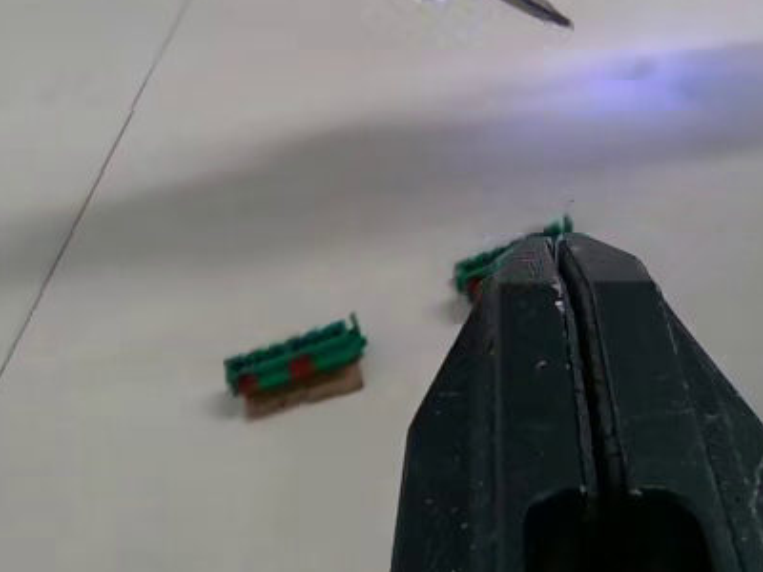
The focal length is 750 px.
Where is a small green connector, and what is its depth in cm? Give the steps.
Position in the image: (315, 353)
Edge pixels: (227, 383), (362, 336)
Span in pixels = √((362 − 227)² + (383 − 336)²) = 143 px
Actual span ≈ 4.7 cm
Depth = focal length × actual span / span in pixels = 750 × 4.7 / 143 = 24.7 cm
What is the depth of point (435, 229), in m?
0.305
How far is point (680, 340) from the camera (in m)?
0.071
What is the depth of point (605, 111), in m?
0.347
